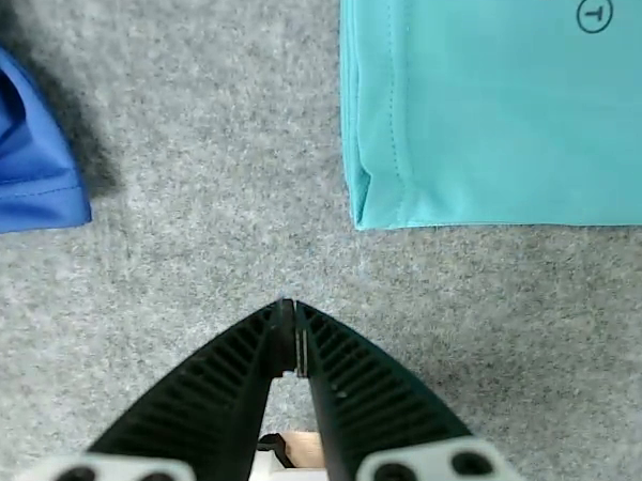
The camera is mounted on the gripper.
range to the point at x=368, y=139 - 0.15 metres
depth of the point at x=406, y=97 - 0.16 metres
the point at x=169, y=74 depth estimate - 0.16 metres
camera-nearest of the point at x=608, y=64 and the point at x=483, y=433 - The point at x=608, y=64
